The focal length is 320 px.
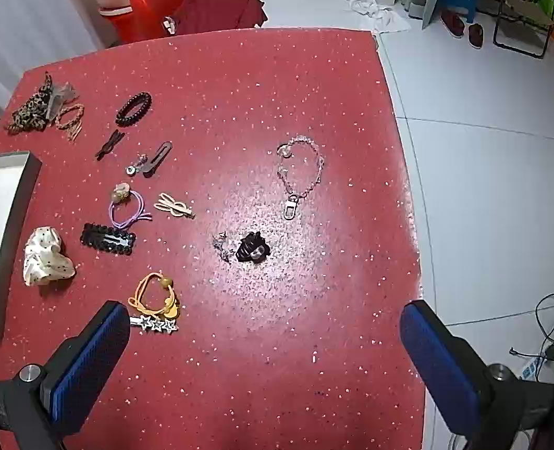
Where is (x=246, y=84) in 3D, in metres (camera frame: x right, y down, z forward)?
(-0.044, -0.209, 0.443)

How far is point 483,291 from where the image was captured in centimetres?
86.8

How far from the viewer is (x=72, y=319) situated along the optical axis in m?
0.328

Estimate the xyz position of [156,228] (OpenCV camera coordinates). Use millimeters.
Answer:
(-145, 5, 367)

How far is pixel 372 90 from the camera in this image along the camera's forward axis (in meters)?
0.434

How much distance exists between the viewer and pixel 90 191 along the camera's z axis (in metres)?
0.389

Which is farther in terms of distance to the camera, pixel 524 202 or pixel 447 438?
pixel 524 202

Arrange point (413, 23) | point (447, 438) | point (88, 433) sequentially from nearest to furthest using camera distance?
point (88, 433)
point (447, 438)
point (413, 23)

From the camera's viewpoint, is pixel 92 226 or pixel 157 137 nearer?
pixel 92 226

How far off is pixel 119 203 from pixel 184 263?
0.411 ft

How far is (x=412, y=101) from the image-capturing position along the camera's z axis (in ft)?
3.703

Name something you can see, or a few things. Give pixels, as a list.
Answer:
- pink bead bracelet (298, 170)

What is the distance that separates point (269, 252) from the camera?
1.149ft

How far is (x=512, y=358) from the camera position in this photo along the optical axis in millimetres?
783

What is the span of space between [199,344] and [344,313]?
0.516 ft

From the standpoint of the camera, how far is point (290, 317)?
328mm

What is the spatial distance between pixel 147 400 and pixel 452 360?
1.087 feet

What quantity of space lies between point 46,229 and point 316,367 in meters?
0.357
